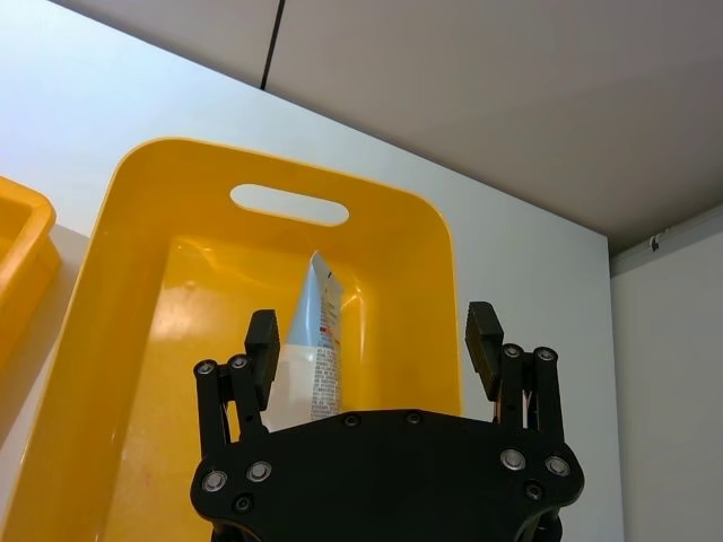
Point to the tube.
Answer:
[313, 340]

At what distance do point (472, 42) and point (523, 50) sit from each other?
0.116 ft

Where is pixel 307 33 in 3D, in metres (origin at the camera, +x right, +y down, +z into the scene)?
(-0.044, -0.185, 0.345)

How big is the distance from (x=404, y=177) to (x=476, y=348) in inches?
10.92

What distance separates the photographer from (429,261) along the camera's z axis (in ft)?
0.99

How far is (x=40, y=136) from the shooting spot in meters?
0.32

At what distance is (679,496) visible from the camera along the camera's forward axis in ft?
1.27

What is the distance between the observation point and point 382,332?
1.155 ft

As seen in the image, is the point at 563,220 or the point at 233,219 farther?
the point at 563,220

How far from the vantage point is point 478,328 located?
6.47 inches

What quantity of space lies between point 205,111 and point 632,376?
490 millimetres

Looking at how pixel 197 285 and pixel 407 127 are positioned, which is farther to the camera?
pixel 407 127

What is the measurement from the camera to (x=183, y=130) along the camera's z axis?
0.36 metres

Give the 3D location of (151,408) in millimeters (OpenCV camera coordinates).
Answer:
(-138, 91, 288)

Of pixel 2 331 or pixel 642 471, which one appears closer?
pixel 2 331

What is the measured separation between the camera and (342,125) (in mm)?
418

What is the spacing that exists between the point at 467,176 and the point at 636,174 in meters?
0.15

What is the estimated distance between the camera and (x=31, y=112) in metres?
0.32
